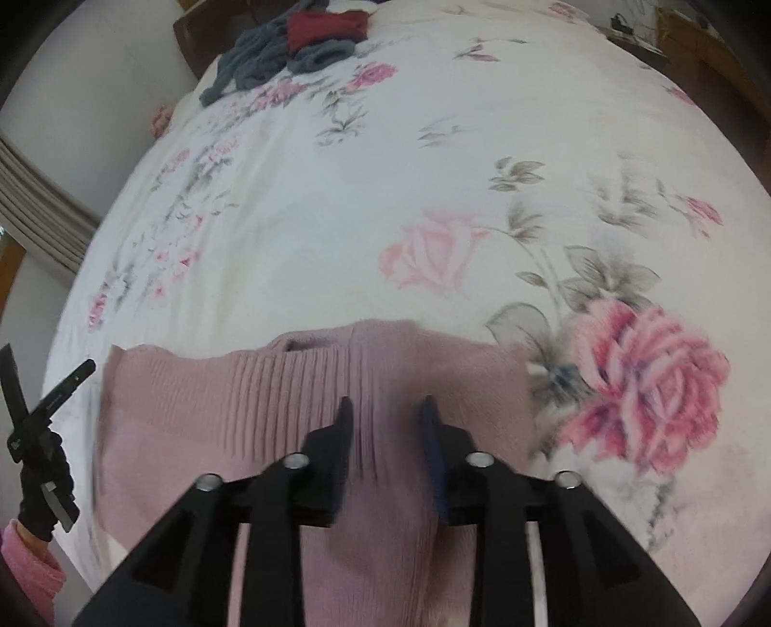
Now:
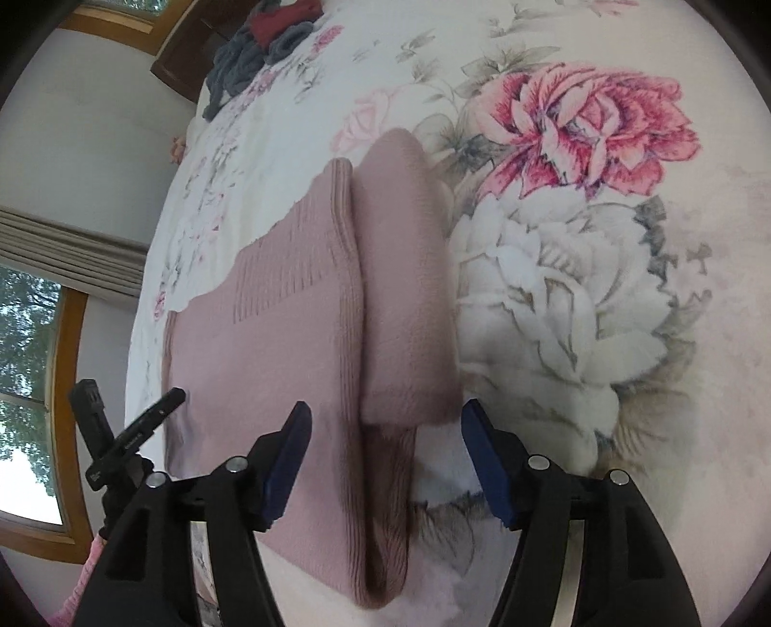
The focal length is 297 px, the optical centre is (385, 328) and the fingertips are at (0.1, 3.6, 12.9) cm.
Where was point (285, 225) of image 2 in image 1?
[317, 369]
